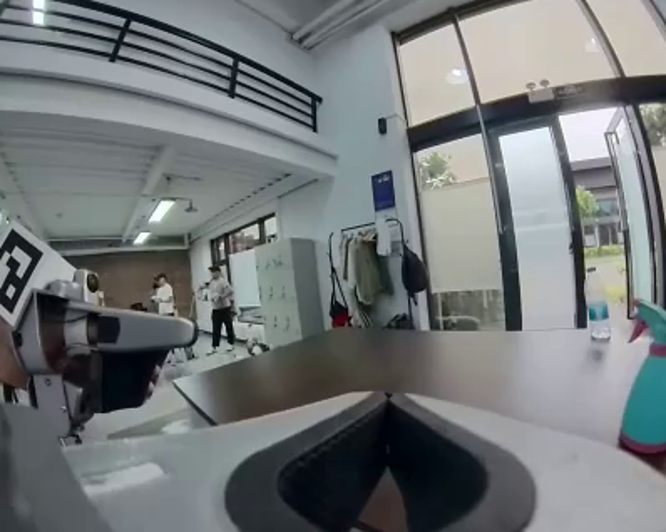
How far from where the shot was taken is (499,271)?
7.496ft

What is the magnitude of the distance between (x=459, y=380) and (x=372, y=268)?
2092 millimetres

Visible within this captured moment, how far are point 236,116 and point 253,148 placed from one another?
34.5cm

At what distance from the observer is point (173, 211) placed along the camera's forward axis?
458.7 centimetres

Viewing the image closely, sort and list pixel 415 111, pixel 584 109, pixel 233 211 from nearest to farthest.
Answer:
pixel 584 109 → pixel 415 111 → pixel 233 211

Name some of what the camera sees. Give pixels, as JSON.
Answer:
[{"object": "spray bottle", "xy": [650, 382]}]

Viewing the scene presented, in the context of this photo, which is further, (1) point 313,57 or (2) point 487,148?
(1) point 313,57

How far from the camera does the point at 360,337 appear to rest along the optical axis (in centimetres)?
103.3

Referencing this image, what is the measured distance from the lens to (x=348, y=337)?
3.478 ft

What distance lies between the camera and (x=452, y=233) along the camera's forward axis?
2.619 meters

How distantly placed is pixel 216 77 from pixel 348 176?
1.901 meters

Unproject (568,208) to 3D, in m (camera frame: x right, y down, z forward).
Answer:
(2.217, -0.585, 1.752)

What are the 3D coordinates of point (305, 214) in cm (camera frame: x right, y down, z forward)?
(-41.4, -74.2, 373.6)

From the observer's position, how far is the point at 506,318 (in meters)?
2.229

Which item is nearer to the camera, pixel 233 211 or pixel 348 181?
pixel 348 181

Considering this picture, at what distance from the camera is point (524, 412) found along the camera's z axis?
321 millimetres

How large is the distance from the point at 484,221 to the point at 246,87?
3062 millimetres

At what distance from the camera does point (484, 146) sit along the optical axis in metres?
2.229
